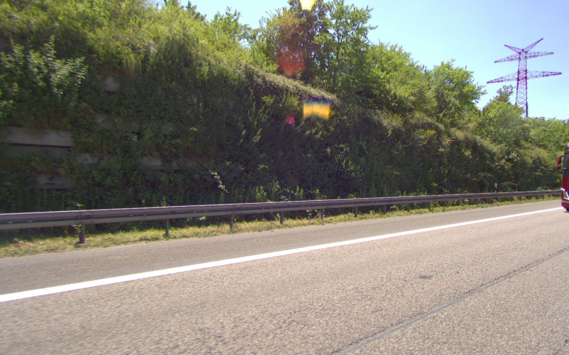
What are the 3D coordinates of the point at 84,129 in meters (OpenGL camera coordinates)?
(-6.17, 1.42, -11.28)

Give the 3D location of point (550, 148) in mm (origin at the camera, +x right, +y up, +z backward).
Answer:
(33937, 3613, -45744)

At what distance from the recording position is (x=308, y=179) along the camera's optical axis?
16.4m

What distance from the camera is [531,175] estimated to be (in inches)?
1405

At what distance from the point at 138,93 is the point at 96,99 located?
1400mm

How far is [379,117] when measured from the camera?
20794mm

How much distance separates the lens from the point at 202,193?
13087mm

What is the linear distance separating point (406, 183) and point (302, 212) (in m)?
9.15

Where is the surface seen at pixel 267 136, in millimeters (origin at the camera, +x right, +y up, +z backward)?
(-719, 1678, -15494)

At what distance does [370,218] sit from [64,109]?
35.9ft

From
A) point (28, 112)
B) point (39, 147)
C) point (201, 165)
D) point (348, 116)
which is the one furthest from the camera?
point (348, 116)

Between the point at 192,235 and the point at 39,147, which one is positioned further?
the point at 39,147

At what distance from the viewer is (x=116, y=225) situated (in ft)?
34.7

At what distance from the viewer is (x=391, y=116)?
22.2m

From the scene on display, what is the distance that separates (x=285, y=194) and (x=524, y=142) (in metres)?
43.8

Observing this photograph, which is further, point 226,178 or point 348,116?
point 348,116

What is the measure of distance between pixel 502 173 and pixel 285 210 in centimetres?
2548

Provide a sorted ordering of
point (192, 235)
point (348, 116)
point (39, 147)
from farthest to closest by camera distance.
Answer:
1. point (348, 116)
2. point (39, 147)
3. point (192, 235)

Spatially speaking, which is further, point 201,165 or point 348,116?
point 348,116

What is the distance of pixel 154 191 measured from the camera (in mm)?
11913

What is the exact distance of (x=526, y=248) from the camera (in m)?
7.72

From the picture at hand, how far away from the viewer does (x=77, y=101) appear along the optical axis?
1101 cm

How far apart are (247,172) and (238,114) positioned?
229 cm
